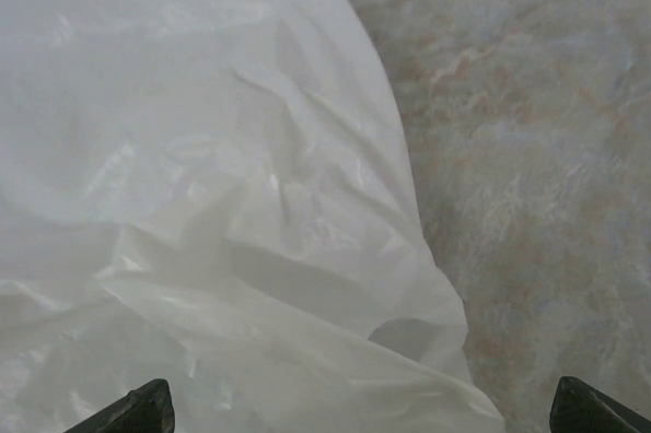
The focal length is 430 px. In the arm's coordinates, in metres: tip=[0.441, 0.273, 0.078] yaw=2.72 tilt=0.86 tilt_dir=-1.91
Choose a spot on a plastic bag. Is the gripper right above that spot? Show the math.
Plastic bag: at (210, 225)
Going straight down, the gripper lands at: (378, 411)
Error right in the picture ≈ -0.072 m
Error up in the picture ≈ 0.075 m
Picture right, in the arm's axes = (cos(yaw), sin(yaw)) = (cos(2.72), sin(2.72)) = (-0.912, 0.409)
Picture up, in the arm's axes = (-sin(yaw), cos(yaw)) = (-0.409, -0.912)
Move = error right × picture right + error up × picture up = -0.072 × (-0.912, 0.409) + 0.075 × (-0.409, -0.912) = (0.035, -0.098) m
Target = tip + move = (0.441, 0.273) + (0.035, -0.098) = (0.476, 0.175) m
Length of the move = √(0.035² + (-0.098)²) = 0.104 m
Lined up (within 0.02 m)? 0.104 ≥ 0.02, so no
